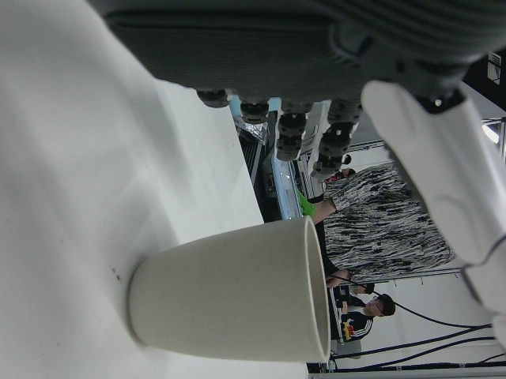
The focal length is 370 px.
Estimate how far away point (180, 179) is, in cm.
29.8
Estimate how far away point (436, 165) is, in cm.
8.1
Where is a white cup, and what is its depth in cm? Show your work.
Position in the image: (238, 294)
Edges: (220, 235), (234, 358)
Span in the image = sqrt((234 - 220)^2 + (358 - 235)^2) = 124 px
True span: about 6.4 cm
Depth = focal length * true span / span in the image = 370 * 6.4 / 124 = 19.1 cm
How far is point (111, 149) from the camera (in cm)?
21.4
